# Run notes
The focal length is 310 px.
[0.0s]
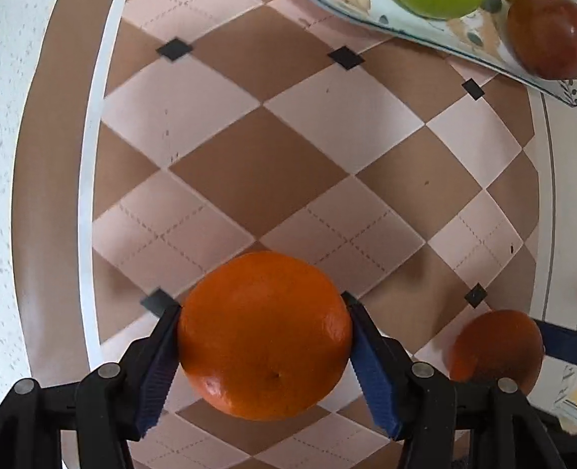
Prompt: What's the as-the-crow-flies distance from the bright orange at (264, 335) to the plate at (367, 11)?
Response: I'd say 15.1 cm.

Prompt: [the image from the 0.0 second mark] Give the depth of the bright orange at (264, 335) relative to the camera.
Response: Its depth is about 8.5 cm.

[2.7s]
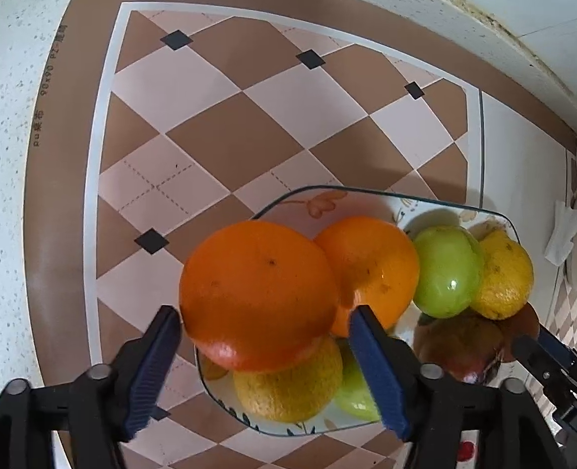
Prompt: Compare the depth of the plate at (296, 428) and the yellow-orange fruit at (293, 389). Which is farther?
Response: The plate is farther.

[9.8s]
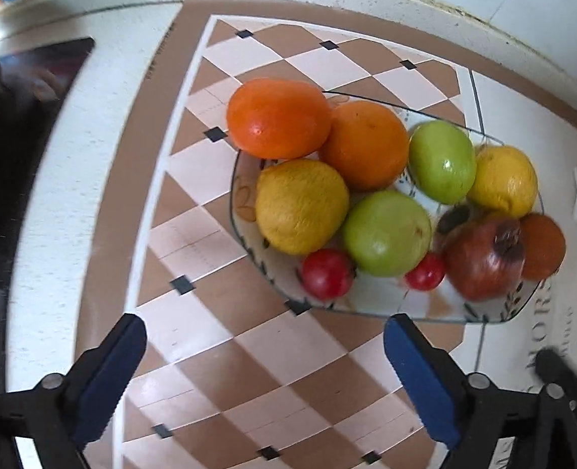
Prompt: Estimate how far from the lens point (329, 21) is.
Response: Looks like 26.5 cm.

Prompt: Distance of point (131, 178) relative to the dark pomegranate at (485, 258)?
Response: Around 26.2 cm.

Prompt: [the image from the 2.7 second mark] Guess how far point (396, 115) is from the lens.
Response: The camera is 19.5 cm from point (396, 115).

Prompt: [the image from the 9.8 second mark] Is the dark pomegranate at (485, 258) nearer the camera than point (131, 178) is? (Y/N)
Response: Y

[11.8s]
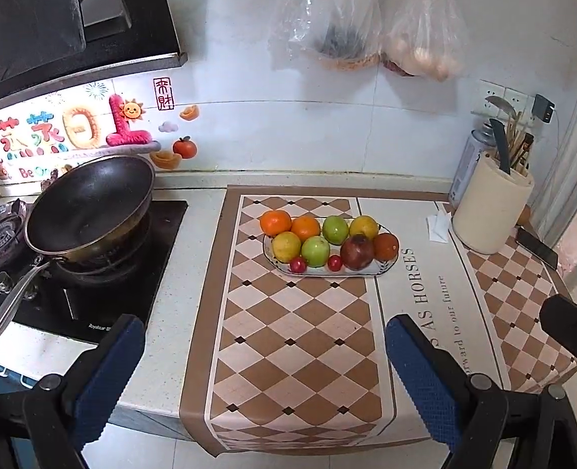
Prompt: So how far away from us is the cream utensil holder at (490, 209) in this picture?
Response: The camera is 57.3 cm from the cream utensil holder at (490, 209).

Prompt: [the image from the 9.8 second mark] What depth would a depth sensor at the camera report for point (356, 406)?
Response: Somewhere near 20.5 cm.

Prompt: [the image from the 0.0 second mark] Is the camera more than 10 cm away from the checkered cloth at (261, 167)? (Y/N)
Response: Y

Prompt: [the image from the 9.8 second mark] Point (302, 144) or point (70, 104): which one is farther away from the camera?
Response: Point (70, 104), I'd say.

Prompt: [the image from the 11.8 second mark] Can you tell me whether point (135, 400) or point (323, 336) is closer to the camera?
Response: Point (135, 400), it seems.

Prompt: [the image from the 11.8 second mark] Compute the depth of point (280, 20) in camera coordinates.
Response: 46.1 cm, roughly.

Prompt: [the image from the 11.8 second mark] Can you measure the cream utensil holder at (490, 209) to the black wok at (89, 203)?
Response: Around 91.2 cm.

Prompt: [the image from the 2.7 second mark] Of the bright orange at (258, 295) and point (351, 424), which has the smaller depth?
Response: The nearer one is the bright orange at (258, 295).

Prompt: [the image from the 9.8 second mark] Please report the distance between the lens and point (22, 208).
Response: The depth is 20.8 cm.

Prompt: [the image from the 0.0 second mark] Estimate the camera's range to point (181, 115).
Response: Looks like 12.4 cm.

